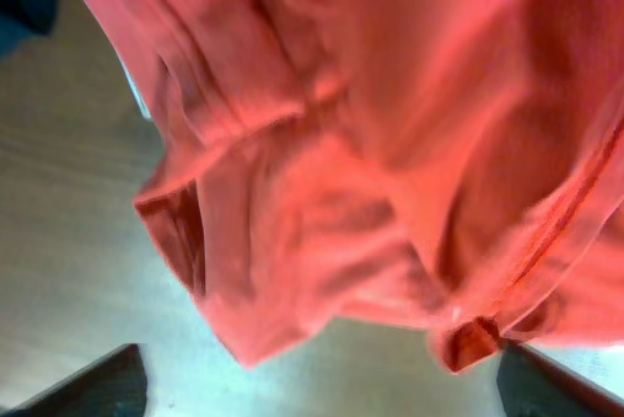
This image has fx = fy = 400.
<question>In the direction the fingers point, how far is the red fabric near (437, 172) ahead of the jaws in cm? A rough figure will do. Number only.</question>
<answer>7</answer>
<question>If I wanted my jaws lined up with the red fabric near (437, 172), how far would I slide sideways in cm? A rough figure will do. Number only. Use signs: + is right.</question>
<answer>+4</answer>
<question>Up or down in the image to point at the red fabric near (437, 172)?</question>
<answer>up</answer>
